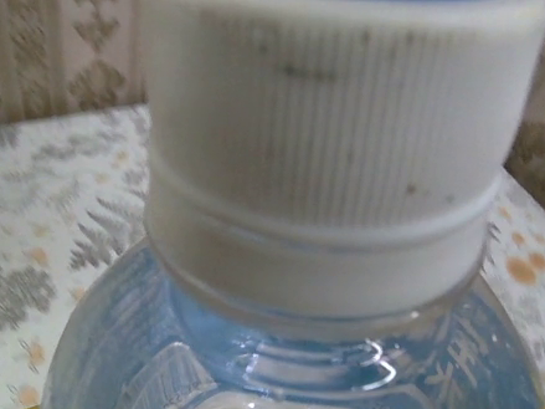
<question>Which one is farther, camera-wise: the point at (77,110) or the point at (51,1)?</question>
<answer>The point at (77,110) is the farther one.</answer>
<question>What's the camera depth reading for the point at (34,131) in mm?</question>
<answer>The camera is 540 mm from the point at (34,131).</answer>
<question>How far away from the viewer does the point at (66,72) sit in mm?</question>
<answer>Somewhere near 547 mm.</answer>
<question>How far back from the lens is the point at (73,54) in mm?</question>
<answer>That's 535 mm.</answer>
